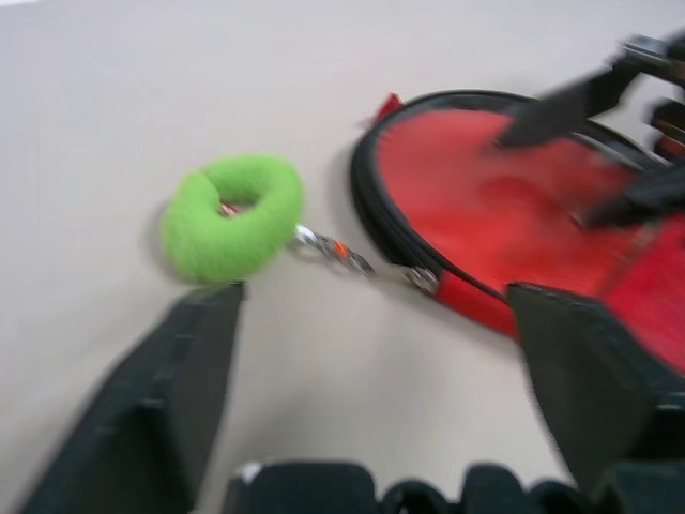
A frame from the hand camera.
**Question:** how far away is the spot at column 678, row 314 from the camera in this shot
[centimeters] Tell me briefly.
**Answer:** I'd estimate 17 centimeters.

**Question:** Which is the more distant of the spot at column 454, row 124 and the spot at column 549, row 203? Tell me briefly.
**Answer:** The spot at column 454, row 124 lies farther out.

**Question:** How far does the camera sit from the spot at column 301, row 202, in centimeters? Tell me briefly.
**Answer:** Around 20 centimeters.

